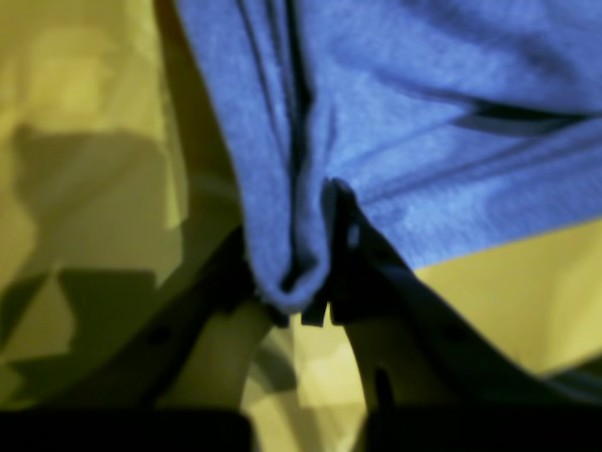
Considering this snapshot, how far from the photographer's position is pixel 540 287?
0.642 ft

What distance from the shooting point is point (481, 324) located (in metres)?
0.180

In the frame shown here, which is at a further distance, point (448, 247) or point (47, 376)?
point (448, 247)

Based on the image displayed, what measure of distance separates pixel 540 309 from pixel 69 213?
238 mm

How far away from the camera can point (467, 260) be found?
0.172 metres

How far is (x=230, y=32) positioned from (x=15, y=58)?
0.071 metres

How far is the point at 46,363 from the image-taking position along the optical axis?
11.3 centimetres

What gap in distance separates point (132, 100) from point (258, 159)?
0.172ft

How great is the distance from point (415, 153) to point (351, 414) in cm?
11.9

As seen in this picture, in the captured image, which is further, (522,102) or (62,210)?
(522,102)

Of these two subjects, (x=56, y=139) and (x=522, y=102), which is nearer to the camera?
(x=56, y=139)

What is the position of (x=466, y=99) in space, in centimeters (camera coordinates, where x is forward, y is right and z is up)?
(15.5, 7.6, 5.8)

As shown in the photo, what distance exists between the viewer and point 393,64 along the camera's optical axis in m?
0.140

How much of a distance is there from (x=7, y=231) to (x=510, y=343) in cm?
23.6

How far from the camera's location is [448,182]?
151 mm

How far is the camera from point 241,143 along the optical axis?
0.370ft

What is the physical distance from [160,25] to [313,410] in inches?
6.39

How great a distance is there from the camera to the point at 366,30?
136 mm

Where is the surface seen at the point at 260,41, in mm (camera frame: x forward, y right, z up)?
(121, -14, 65)

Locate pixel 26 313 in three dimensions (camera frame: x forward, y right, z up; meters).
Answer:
(0.112, -0.090, -0.029)

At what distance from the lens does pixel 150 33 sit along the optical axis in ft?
0.409
